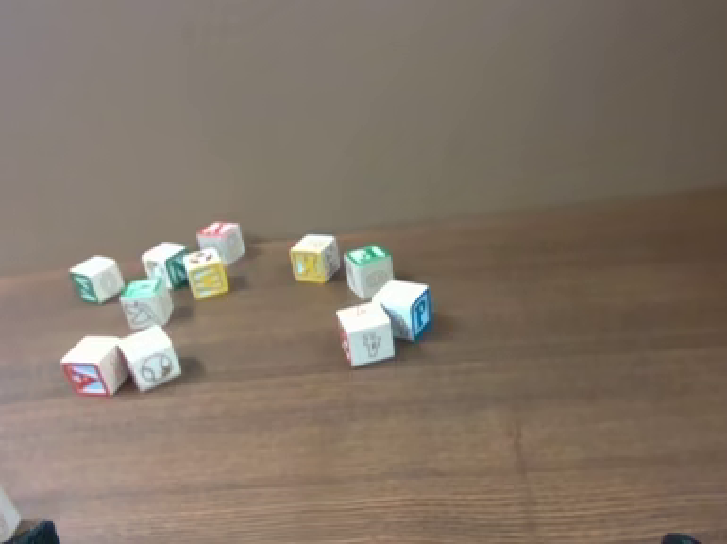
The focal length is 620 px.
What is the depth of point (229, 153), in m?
0.569
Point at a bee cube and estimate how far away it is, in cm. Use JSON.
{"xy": [314, 254], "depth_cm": 51.1}
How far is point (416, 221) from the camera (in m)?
0.602
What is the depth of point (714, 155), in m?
0.568
